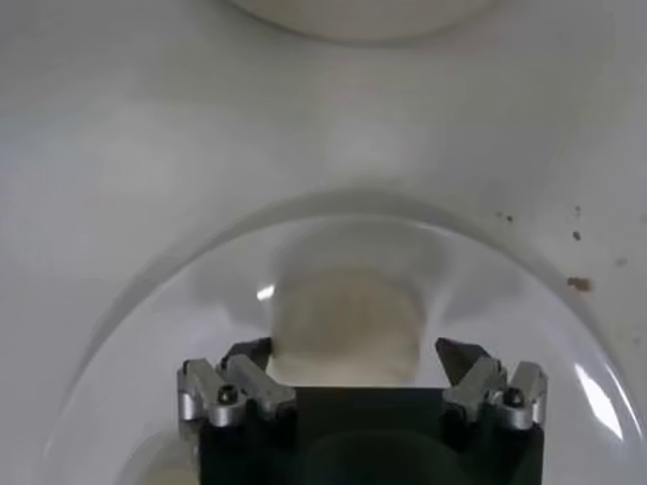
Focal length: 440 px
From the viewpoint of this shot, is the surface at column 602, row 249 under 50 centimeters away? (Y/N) Y
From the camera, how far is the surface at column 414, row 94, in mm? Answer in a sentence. From where the picture was taken, the surface at column 414, row 94 is about 278 millimeters away.
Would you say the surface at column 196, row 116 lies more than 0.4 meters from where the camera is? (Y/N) N
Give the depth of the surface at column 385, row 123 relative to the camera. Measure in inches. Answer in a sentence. From the lens, the surface at column 385, row 123 is about 10.8 inches away.
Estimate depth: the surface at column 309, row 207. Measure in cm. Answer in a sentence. The range from the camera to the surface at column 309, row 207 is 26.2 centimeters.
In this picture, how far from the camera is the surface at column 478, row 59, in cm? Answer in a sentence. The surface at column 478, row 59 sits 28.3 centimeters from the camera.
